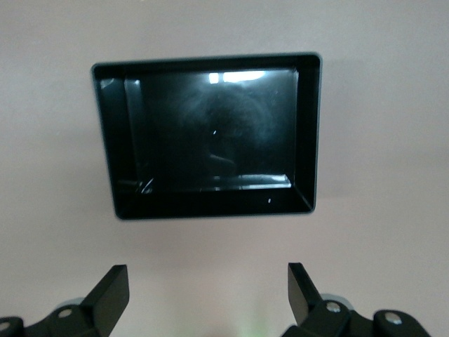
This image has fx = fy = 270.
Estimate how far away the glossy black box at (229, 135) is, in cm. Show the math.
Actual span ~ 32.7 cm
Edges: (103, 140), (318, 133)
Span in the image = sqrt((318 - 103)**2 + (140 - 133)**2) = 215 px
Distance = focal length * actual span / span in the image = 270 * 32.7 / 215 = 41.1 cm
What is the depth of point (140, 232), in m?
0.563
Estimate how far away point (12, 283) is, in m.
0.603
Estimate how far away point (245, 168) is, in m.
0.521
